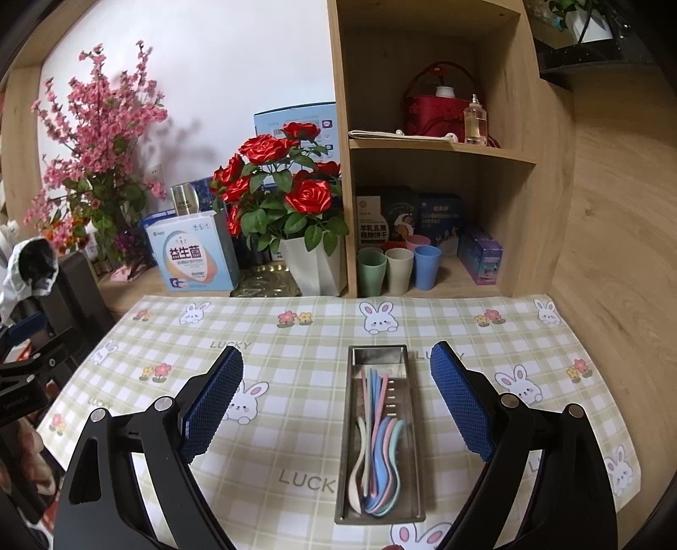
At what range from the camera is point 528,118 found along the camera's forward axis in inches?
14.66

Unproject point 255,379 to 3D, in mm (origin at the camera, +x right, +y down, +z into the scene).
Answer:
(-136, 171, 420)

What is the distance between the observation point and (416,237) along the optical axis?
709 mm

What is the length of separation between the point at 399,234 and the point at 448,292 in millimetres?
215

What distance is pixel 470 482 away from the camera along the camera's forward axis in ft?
0.737

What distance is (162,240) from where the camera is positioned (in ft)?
2.195

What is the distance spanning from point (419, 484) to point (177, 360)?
490mm

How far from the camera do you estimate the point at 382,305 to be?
569 millimetres

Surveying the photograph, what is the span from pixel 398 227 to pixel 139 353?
0.754 meters

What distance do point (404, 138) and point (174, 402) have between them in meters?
0.446

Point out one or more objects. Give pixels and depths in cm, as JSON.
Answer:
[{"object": "metal tray", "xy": [411, 427], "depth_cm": 29.3}]

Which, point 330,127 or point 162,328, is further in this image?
point 330,127

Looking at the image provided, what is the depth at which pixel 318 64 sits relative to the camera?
622mm

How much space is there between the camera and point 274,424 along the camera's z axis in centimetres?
34.1

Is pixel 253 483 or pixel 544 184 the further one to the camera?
pixel 544 184

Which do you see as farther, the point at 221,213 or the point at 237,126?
the point at 237,126

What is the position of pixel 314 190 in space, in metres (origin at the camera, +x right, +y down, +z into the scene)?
(-0.035, -0.159, 0.440)

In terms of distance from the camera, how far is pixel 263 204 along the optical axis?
0.463 metres
